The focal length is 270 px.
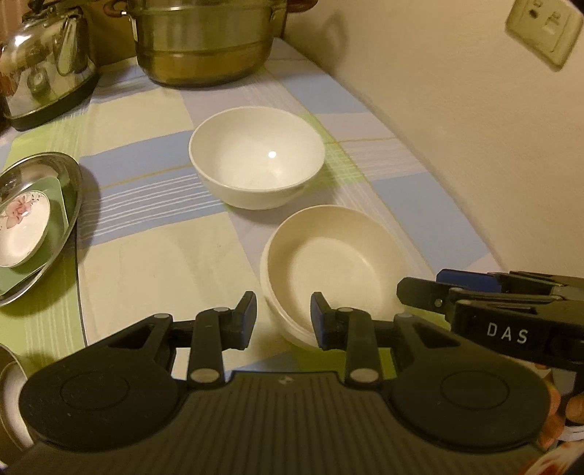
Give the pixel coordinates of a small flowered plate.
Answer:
(22,228)

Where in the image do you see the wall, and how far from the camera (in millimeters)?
[456, 110], 290 millimeters

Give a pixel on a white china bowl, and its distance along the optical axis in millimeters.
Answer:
[257,164], 280 millimeters

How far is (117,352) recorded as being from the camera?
0.203 feet

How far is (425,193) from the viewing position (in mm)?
333

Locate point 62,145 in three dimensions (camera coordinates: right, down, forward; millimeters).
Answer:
(-337, -129, 293)

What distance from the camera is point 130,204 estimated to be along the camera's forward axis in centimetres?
25.6

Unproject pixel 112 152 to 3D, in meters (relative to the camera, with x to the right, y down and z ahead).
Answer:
(-0.226, -0.103, 0.294)

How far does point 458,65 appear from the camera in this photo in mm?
257

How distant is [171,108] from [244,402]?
0.413m

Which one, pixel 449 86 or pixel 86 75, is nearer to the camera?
pixel 449 86

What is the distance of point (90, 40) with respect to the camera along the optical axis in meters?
0.321

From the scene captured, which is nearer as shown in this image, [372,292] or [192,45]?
[372,292]

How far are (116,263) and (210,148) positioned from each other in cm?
14.3

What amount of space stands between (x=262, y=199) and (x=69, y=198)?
0.222 metres

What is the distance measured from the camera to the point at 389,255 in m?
0.221

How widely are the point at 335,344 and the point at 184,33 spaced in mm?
417

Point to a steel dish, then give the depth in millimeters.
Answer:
(71, 190), 233 millimeters

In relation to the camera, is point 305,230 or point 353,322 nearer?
point 353,322

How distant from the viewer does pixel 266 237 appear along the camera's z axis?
0.850ft

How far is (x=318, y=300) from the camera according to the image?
0.132 metres
